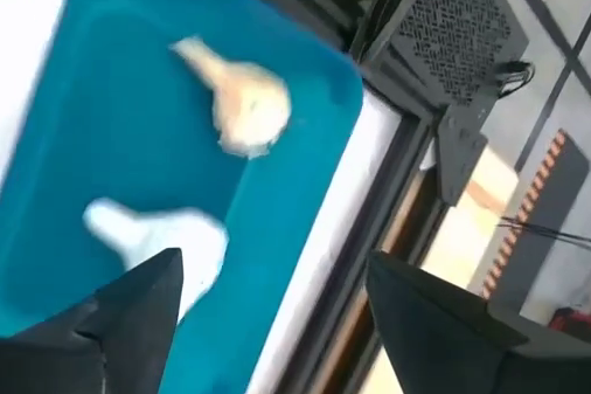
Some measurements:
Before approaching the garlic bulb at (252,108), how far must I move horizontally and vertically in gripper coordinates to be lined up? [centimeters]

Go 0.5 centimeters left and 3.2 centimeters up.

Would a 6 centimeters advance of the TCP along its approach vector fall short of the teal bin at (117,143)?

yes

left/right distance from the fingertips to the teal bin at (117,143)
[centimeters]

From here, 7.4 centimeters left.

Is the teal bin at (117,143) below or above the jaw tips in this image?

The teal bin at (117,143) appears above the jaw tips in the image.

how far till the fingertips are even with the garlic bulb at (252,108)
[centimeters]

Around 8.5 centimeters forward.

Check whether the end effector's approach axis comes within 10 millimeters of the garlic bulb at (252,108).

no

